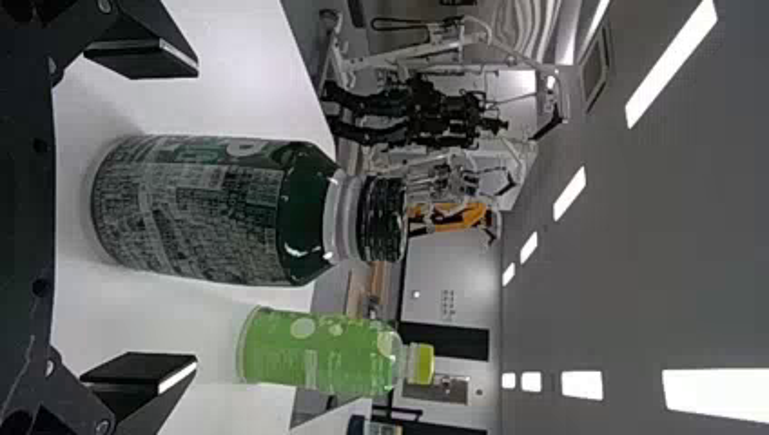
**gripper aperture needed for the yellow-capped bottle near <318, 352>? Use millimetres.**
56 millimetres

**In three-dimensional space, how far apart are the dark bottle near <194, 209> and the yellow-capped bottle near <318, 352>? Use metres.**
0.175 metres

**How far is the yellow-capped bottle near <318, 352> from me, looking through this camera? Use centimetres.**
29.4 centimetres

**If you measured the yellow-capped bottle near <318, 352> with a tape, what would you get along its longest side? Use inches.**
5.8 inches

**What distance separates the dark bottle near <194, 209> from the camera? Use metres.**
0.157 metres

